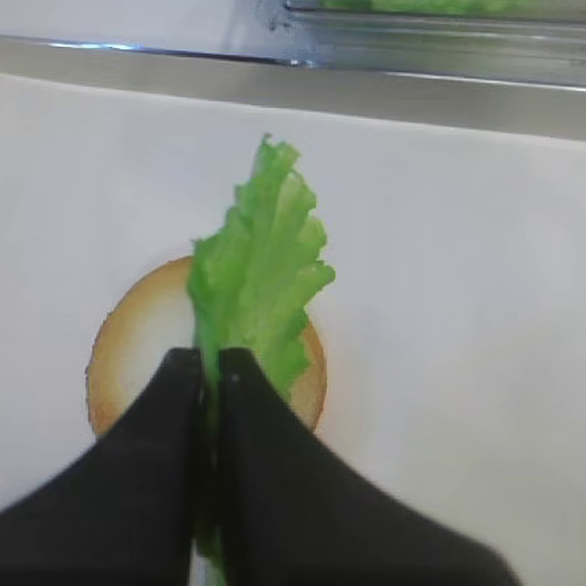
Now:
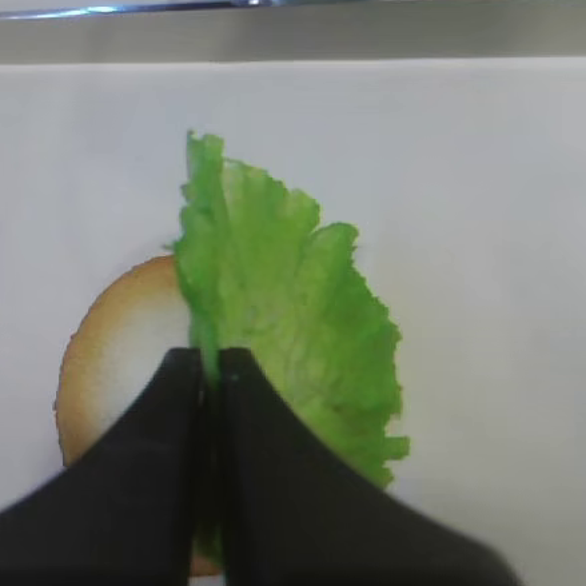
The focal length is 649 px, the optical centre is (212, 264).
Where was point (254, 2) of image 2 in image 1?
[294, 62]
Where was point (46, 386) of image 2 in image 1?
[75, 358]
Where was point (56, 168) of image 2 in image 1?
[106, 176]
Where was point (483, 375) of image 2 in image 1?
[444, 379]
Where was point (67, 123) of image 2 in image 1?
[120, 140]
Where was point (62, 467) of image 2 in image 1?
[80, 428]
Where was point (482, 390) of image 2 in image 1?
[441, 391]
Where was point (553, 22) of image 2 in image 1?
[525, 107]
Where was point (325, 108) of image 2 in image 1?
[339, 153]
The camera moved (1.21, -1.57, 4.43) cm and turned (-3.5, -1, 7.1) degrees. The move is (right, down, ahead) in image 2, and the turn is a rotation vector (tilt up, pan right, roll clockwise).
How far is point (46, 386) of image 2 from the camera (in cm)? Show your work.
In image 1: (75, 358)
Lens distortion: small
With the camera's turn undone = (75, 358) rotated by (3.5, 1, -7.1) degrees = (98, 333)
Shift in y = 333 - 386 = -53 px
Pixels from centre = 333 - 264 = 69 px
Depth = (focal length × move down - pixels from centre × move ahead) / shift = (649 × (-1.57) - 69 × 4.43) / (-53) = (-1018.93 - 305.67) / (-53) = -1324.6 / (-53) = 25.0 cm
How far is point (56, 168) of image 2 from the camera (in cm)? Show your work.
In image 1: (106, 176)
Lens distortion: small
With the camera's turn undone = (106, 176) rotated by (3.5, 1, -7.1) degrees = (104, 149)
Shift in x = 104 - 56 = 48 px
Pixels from centre = 104 - 212 = -108 px
Depth = (focal length × move right - pixels from centre × move ahead) / shift = (649 × 1.21 - (-108) × 4.43) / 48 = (785.29 - (-478.44)) / 48 = 1263.73 / 48 = 26.3 cm
